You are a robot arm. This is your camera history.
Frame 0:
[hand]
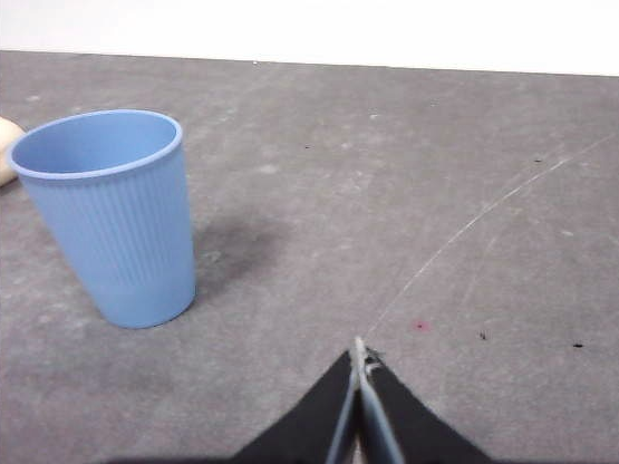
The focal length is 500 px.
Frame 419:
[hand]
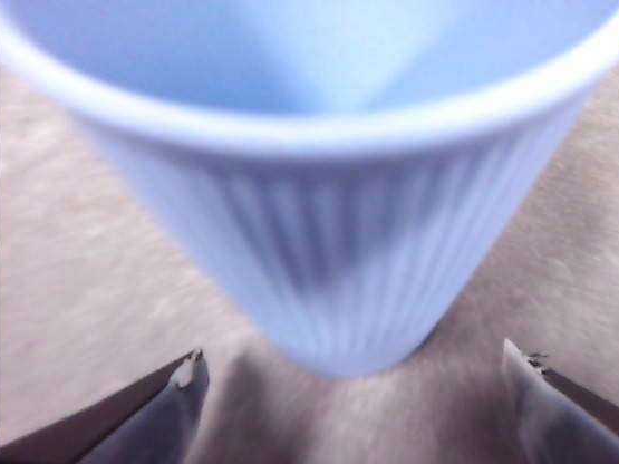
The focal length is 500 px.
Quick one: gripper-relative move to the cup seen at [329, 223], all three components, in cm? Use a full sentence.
The fingertips will meet the cup seen at [329, 223] after a gripper-frame move of 0.3 centimeters to the left, 5.8 centimeters up and 6.4 centimeters back.
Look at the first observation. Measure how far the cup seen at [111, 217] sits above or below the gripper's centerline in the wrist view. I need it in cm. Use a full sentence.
On the wrist cam picture, the cup seen at [111, 217] is away from where the fingers aim, vertically, by 0.7 centimeters up.
